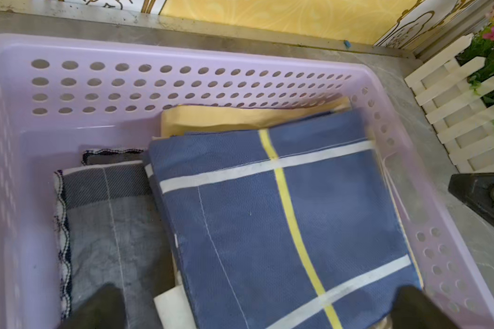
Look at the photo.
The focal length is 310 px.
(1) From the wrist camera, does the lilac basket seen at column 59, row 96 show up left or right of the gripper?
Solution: Left
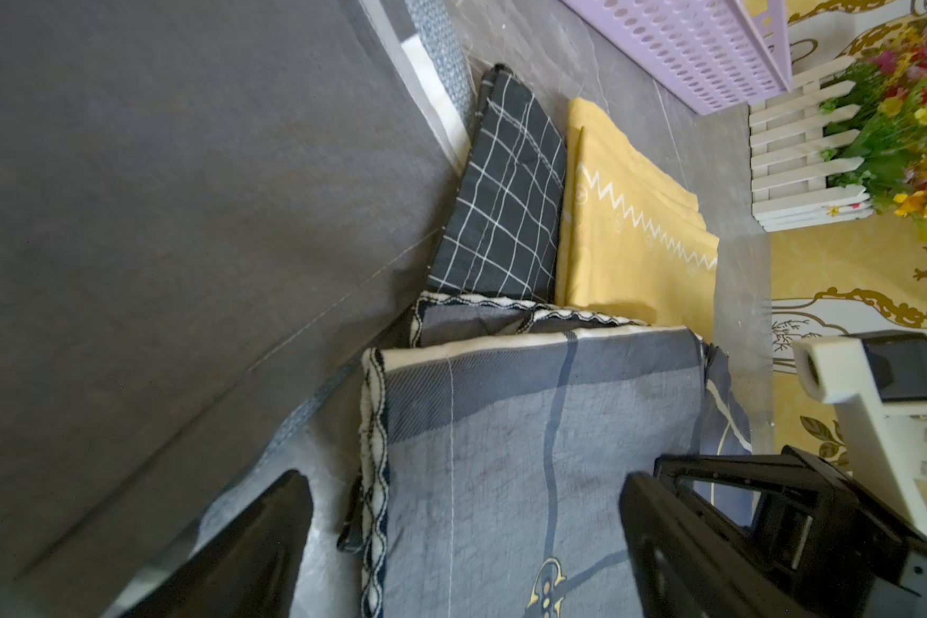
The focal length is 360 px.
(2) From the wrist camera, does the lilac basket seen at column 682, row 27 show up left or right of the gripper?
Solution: Right
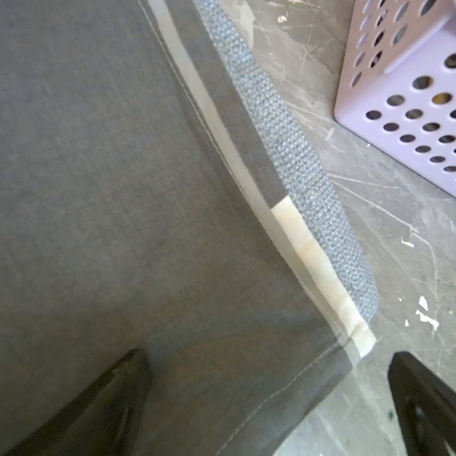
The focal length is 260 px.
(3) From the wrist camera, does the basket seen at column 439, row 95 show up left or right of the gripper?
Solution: Right
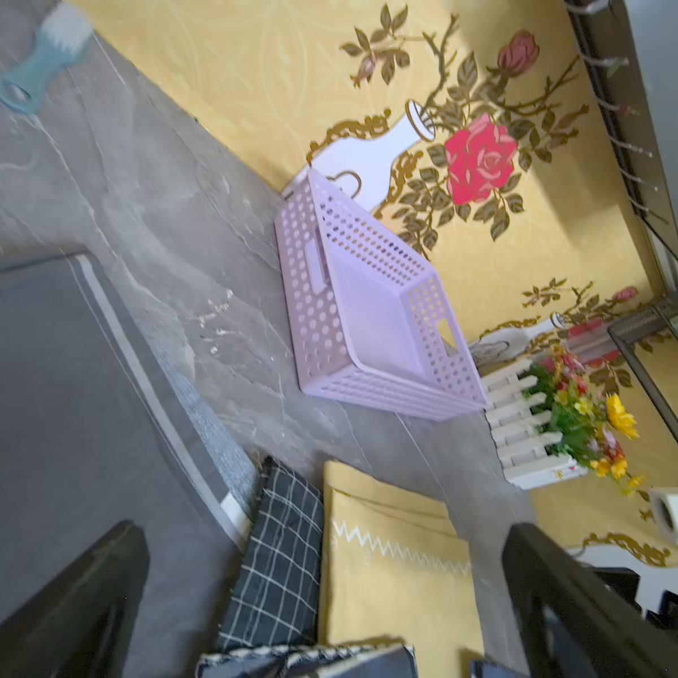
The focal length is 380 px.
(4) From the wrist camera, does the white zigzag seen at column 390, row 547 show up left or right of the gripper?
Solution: Right
